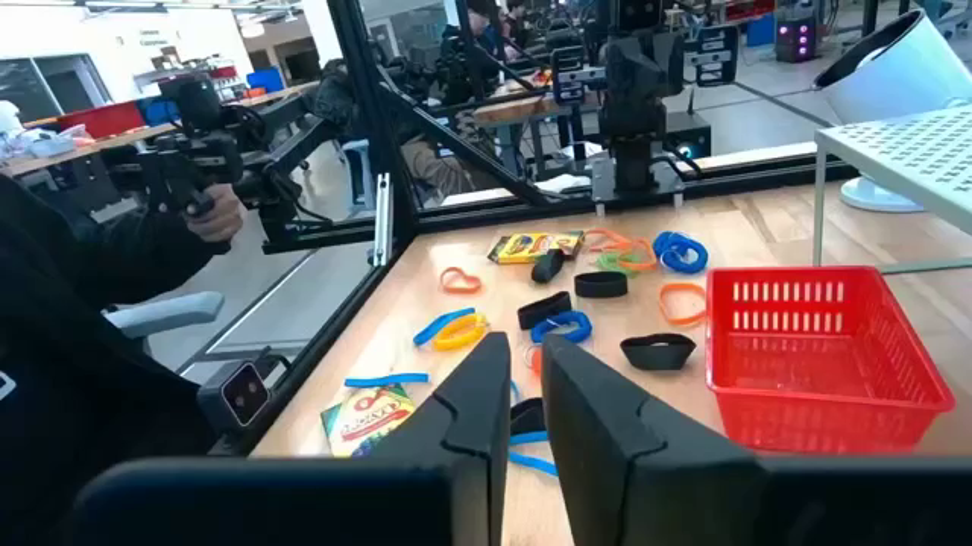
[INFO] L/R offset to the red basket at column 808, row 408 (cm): 16.8 right
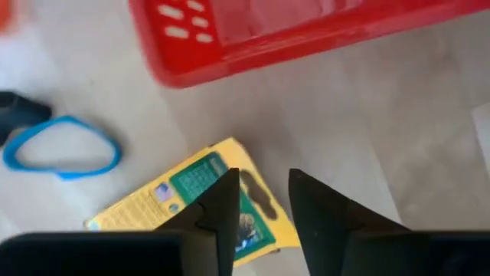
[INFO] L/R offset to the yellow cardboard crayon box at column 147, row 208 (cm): 6.4 left
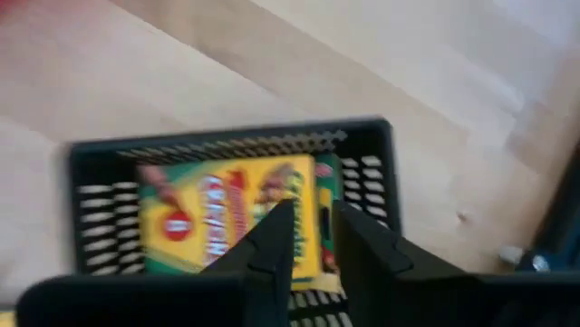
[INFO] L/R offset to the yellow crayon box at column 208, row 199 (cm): 5.6 left
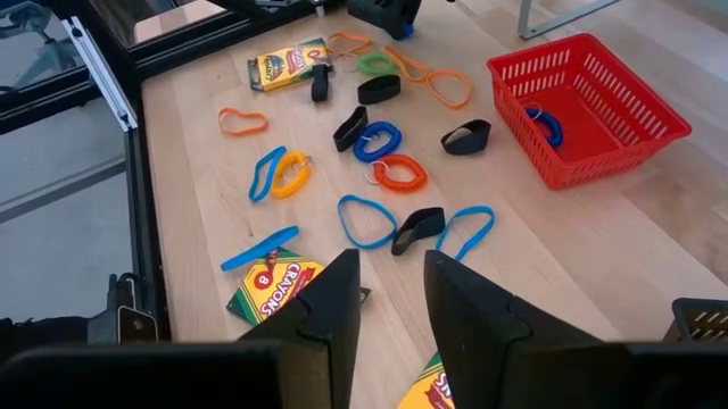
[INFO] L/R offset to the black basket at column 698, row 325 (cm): 20.6 right
